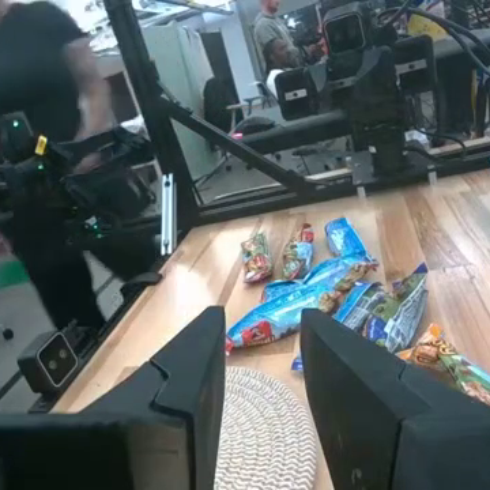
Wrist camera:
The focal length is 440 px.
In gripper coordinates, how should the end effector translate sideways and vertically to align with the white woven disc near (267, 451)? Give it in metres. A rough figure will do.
Shift 0.02 metres to the right and 0.18 metres down.
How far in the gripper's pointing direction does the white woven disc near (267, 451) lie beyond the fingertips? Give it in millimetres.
About 134 millimetres.
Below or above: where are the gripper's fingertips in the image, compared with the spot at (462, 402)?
The gripper's fingertips appear above the spot at (462, 402) in the image.
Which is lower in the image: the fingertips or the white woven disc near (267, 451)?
In the image, the white woven disc near (267, 451) appears lower than the fingertips.
